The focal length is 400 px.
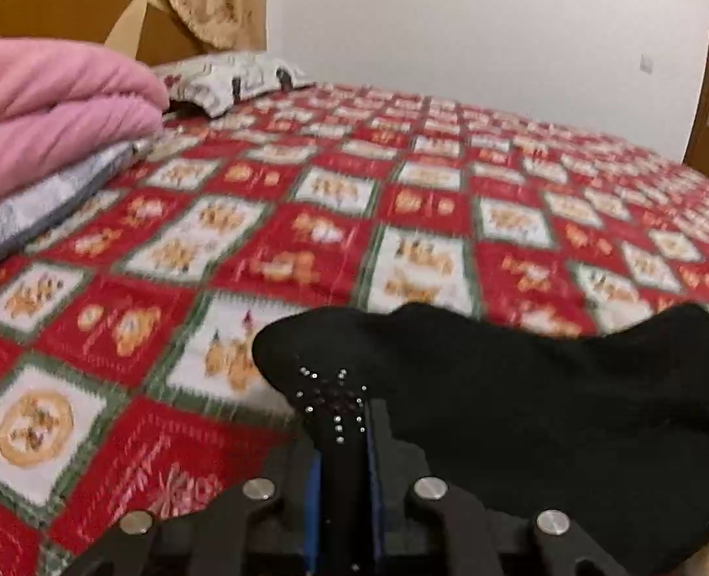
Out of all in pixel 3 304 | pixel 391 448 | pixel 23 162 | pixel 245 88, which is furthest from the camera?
pixel 245 88

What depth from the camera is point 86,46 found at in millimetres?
347

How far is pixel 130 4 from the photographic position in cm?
71.1

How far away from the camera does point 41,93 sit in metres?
0.28

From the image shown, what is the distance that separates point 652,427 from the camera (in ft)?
0.53

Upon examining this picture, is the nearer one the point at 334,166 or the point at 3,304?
the point at 3,304

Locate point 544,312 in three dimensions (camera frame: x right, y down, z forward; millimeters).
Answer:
(144, 17, 280)

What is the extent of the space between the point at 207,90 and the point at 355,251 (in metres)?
0.58

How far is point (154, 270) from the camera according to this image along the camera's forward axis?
0.28m

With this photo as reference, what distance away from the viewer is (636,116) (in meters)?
1.73

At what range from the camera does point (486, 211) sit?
41.5 centimetres

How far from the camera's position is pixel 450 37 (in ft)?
5.69

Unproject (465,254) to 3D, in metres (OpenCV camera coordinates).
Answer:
(0.097, -0.029, 0.339)

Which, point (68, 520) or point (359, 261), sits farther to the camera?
point (359, 261)

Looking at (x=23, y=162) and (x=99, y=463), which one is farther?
(x=23, y=162)

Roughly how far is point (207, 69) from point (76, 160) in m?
0.47

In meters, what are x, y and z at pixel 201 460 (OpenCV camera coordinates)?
(-0.069, 0.077, 0.160)

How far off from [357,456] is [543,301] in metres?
0.24

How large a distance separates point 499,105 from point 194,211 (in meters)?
2.00

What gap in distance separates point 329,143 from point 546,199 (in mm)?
319

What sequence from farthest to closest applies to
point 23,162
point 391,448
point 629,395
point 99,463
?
point 23,162, point 629,395, point 99,463, point 391,448

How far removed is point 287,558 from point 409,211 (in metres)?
0.36

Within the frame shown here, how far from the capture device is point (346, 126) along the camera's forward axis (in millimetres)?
682
